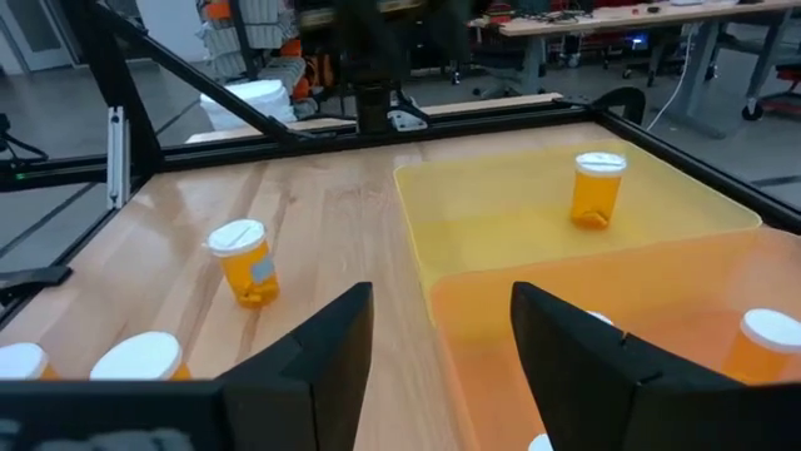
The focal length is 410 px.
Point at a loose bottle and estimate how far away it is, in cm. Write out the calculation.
Location: (244, 262)
Opposite edges: (229, 222), (268, 302)
Apparent size = √((268 - 229)² + (302 - 222)²) = 89 px
Real size ≈ 7.7 cm
Depth = focal length · real size / apparent size = 410 · 7.7 / 89 = 35.5 cm
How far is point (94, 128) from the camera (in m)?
3.36
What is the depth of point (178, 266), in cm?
41.8
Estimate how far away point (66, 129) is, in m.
3.38
